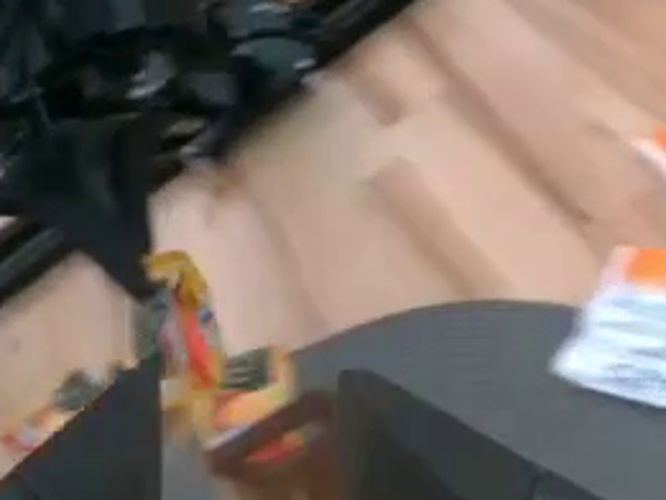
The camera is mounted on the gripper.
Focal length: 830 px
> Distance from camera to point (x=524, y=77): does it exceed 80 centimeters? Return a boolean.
false
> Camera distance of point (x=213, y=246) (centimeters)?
approximately 58 centimeters
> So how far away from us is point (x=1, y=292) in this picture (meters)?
approximately 0.66 meters
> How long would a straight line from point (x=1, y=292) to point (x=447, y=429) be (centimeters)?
approximately 64 centimeters
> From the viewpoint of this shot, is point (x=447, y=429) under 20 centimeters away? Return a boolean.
true
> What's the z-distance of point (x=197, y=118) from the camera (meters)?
approximately 0.42 meters
